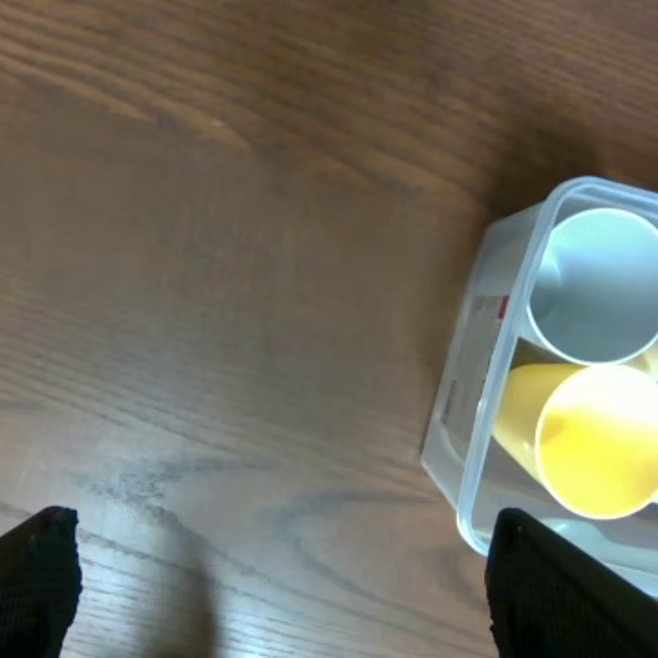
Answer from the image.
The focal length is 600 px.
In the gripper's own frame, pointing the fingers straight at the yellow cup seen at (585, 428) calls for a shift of 0.170 m to the right and 0.118 m down.
